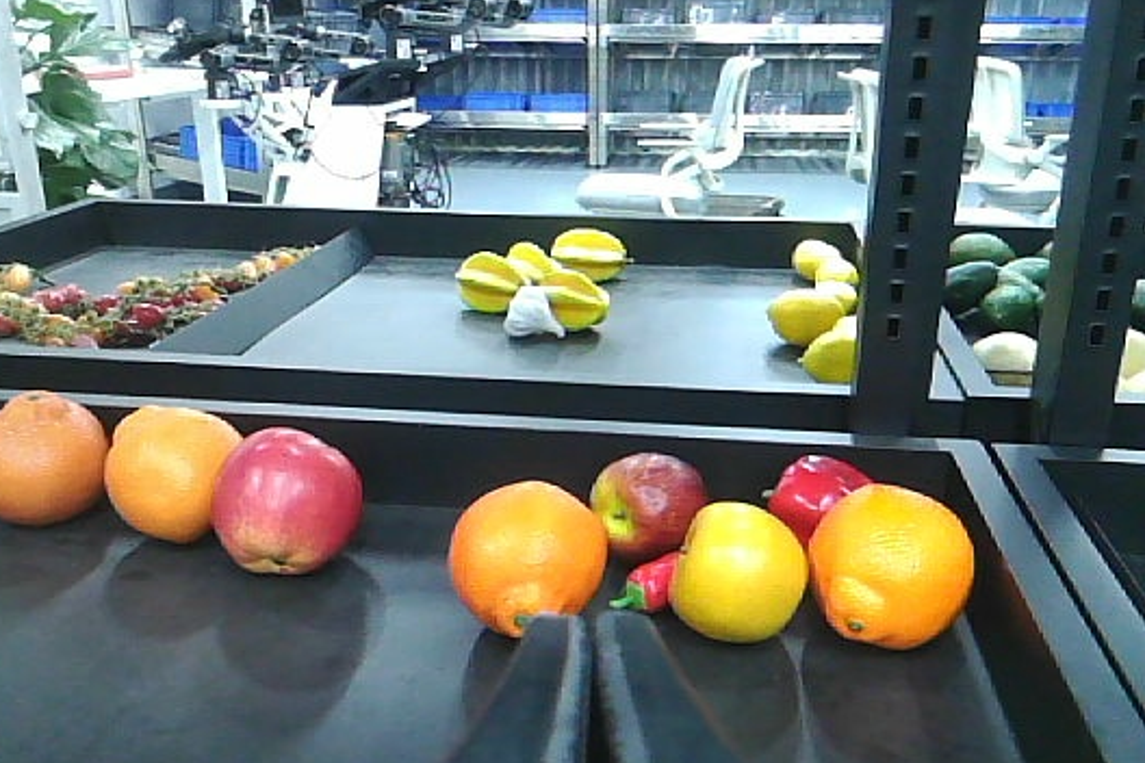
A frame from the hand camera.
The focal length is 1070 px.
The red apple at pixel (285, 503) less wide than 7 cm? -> no
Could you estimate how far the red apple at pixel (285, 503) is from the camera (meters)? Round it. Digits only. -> 0.67
